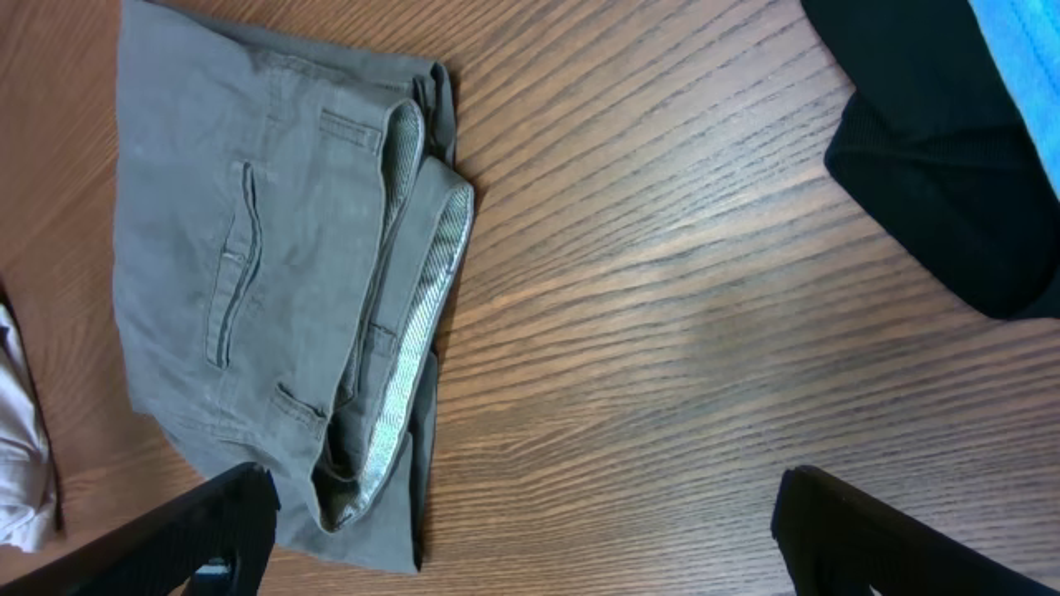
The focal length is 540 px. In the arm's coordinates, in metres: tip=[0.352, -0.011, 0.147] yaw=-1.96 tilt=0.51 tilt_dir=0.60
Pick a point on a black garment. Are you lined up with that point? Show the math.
Black garment: pixel (929, 158)
Spot straight below the gripper: (678, 326)
Offset right in the picture ≈ 0.081 m
Offset up in the picture ≈ 0.068 m
Picture right, in the arm's axes = (cos(yaw), sin(yaw)) = (cos(-1.96), sin(-1.96)) = (-0.379, -0.925)
Picture up, in the arm's axes = (-sin(yaw), cos(yaw)) = (0.925, -0.379)
Move = offset right × picture right + offset up × picture up = 0.081 × (-0.379, -0.925) + 0.068 × (0.925, -0.379) = (0.032, -0.101) m
New position = tip + move = (0.352, -0.011) + (0.032, -0.101) = (0.384, -0.112) m
Length of the move = √(0.032² + (-0.101)²) = 0.106 m
Lined up (within 0.02 m)? 0.106 ≥ 0.02, so no
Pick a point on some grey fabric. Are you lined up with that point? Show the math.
Grey fabric: pixel (292, 217)
Spot straight below the gripper: (678, 326)
Offset right in the picture ≈ -0.215 m
Offset up in the picture ≈ 0.045 m
Picture right, in the arm's axes = (cos(yaw), sin(yaw)) = (cos(-1.96), sin(-1.96)) = (-0.379, -0.925)
Picture up, in the arm's axes = (-sin(yaw), cos(yaw)) = (0.925, -0.379)
Move = offset right × picture right + offset up × picture up = -0.215 × (-0.379, -0.925) + 0.045 × (0.925, -0.379) = (0.123, 0.182) m
New position = tip + move = (0.352, -0.011) + (0.123, 0.182) = (0.475, 0.171) m
Length of the move = √(0.123² + 0.182²) = 0.220 m
Lined up (within 0.02 m)? 0.220 ≥ 0.02, so no
